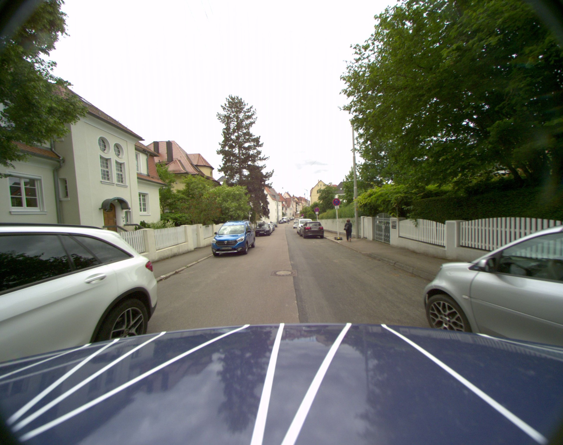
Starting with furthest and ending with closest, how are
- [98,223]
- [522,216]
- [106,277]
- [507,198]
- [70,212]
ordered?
[98,223], [70,212], [507,198], [522,216], [106,277]

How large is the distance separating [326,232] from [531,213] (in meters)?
22.3

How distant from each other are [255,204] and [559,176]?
96.4ft

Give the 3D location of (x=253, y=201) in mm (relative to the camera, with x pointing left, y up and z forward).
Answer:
(4651, 3795, 31922)

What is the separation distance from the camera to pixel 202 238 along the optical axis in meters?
13.6

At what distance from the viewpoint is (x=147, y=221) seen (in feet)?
55.6

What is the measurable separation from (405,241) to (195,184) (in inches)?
817

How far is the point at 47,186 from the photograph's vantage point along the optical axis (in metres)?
9.87

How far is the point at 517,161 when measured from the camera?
4166 mm

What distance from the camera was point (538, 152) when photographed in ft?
13.1

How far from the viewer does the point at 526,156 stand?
13.5 feet

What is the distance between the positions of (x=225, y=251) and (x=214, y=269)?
1746mm

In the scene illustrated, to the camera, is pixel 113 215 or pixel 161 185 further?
pixel 161 185

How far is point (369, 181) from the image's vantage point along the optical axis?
1720cm

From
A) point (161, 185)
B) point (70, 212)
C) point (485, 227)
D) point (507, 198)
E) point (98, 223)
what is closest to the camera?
point (485, 227)

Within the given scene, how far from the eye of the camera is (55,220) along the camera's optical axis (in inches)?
399

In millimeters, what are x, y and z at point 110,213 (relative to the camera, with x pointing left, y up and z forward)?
(10899, 734, 12541)

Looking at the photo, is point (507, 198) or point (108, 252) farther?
point (507, 198)

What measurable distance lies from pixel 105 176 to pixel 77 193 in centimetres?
460

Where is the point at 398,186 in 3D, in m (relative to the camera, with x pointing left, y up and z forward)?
(-4.37, 1.45, 7.45)

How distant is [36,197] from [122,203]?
11.8 ft

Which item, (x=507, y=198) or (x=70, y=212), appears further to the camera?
(x=70, y=212)

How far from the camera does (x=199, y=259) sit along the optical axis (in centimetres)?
983
